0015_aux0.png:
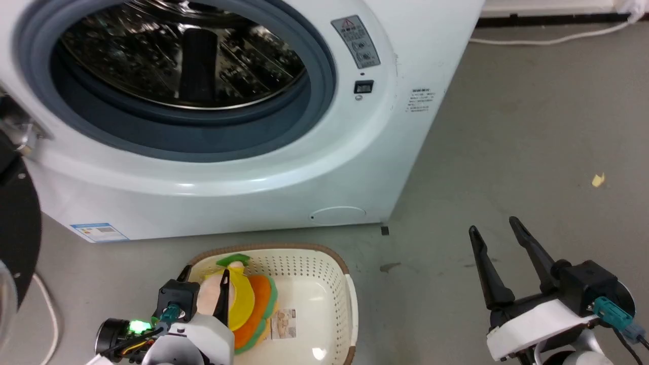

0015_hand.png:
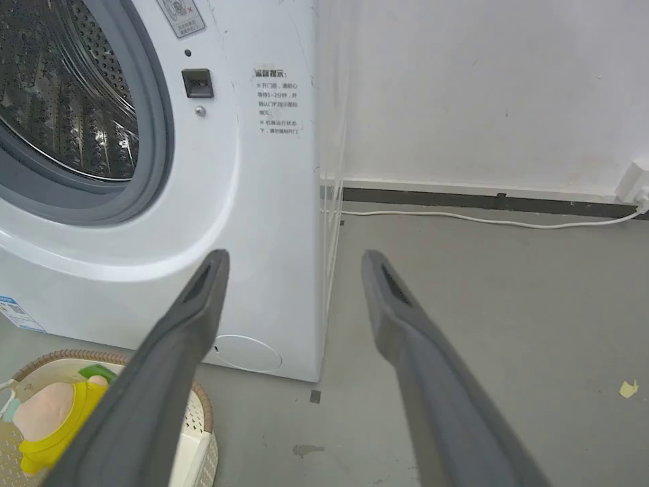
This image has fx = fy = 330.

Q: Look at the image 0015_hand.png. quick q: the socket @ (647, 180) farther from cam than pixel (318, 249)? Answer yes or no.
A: yes
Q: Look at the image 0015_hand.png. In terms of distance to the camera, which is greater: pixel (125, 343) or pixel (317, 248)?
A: pixel (125, 343)
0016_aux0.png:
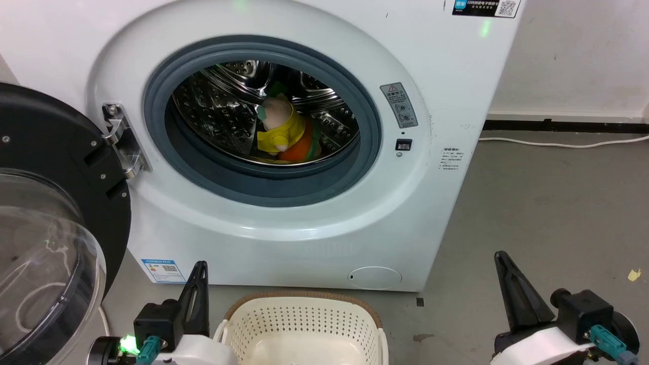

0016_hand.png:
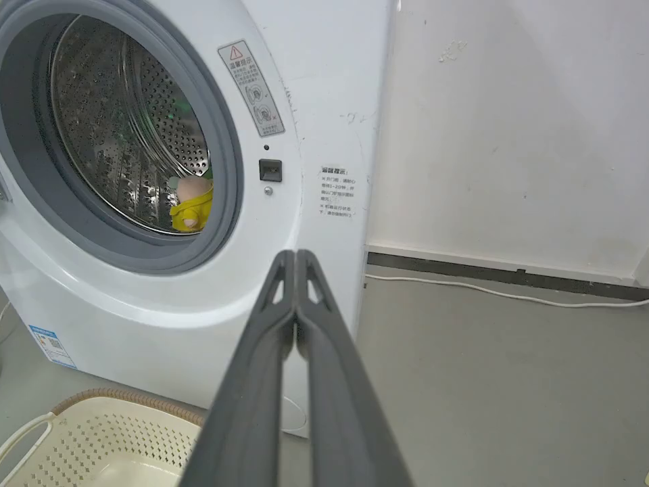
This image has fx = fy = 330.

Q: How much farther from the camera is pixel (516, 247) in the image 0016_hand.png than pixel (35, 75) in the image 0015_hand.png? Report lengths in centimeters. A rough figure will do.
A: 47 centimetres
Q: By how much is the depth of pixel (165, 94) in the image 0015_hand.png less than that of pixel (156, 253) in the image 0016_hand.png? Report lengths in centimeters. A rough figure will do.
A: 17 centimetres
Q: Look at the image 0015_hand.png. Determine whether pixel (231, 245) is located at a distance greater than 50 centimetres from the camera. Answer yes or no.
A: no
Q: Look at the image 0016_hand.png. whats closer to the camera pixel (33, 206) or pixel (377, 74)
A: pixel (377, 74)
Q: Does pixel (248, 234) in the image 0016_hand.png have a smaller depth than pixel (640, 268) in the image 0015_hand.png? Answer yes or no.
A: yes
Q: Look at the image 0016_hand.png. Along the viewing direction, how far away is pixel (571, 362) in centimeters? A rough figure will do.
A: roughly 73 centimetres
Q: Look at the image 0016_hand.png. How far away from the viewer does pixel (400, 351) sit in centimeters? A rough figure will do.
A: roughly 74 centimetres
